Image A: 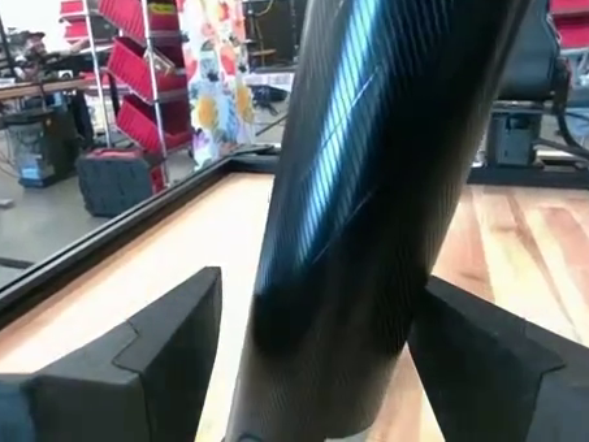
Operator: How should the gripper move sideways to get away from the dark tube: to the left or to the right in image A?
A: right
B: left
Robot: B
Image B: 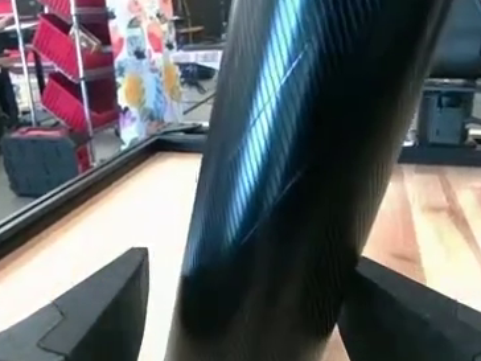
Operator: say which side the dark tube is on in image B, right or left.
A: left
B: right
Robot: B
